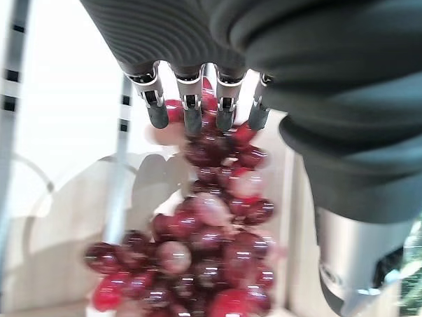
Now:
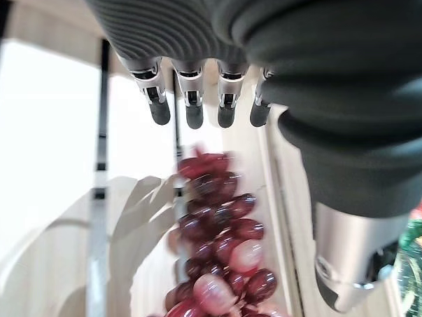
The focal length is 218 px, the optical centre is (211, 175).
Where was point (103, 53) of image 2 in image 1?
out of view
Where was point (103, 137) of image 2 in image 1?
hidden
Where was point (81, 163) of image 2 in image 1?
[111, 68]
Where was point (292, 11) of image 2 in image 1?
on the gripper
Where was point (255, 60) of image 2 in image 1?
on the gripper
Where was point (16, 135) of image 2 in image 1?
[58, 29]
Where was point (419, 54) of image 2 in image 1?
on the gripper
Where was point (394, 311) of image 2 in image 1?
hidden
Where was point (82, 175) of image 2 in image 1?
[111, 79]
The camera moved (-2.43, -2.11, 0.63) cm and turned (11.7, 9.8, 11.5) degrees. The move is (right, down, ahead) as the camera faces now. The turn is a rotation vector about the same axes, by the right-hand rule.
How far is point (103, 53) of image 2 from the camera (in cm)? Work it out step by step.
Same point in image 1: out of view, so can't triangulate
Estimated depth ≈ 19.7 cm
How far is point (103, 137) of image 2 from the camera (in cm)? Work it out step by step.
Same point in image 1: hidden, so can't triangulate
Estimated depth ≈ 17.9 cm
